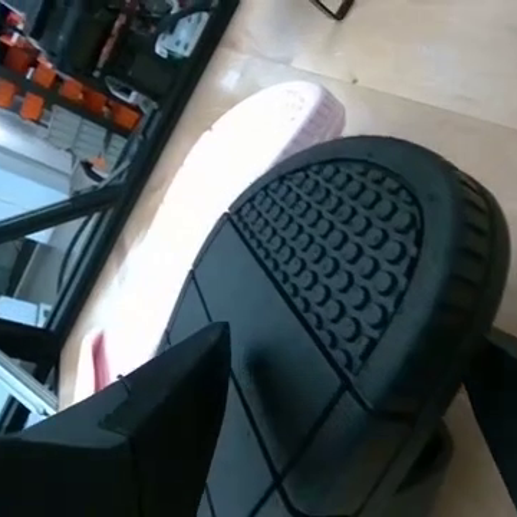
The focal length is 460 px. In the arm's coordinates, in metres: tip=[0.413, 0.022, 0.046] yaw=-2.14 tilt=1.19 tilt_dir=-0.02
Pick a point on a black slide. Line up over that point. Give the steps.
Black slide: at (349, 270)
Where the gripper would land: (343, 339)
Gap right in the image ≈ 0.014 m
Gap up in the image ≈ 0.008 m
Image right, in the arm's axes = (cos(yaw), sin(yaw)) = (cos(-2.14), sin(-2.14)) = (-0.539, -0.842)
Image up, in the arm's axes = (-sin(yaw), cos(yaw)) = (0.842, -0.539)
Move = gap right × image right + gap up × image up = 0.014 × (-0.539, -0.842) + 0.008 × (0.842, -0.539) = (-0.001, -0.016) m
Target = tip + move = (0.413, 0.022) + (-0.001, -0.016) = (0.412, 0.006) m
Length of the move = √((-0.001)² + (-0.016)²) = 0.016 m
Lined up before moving (within 0.02 m)? 0.016 < 0.02, so yes
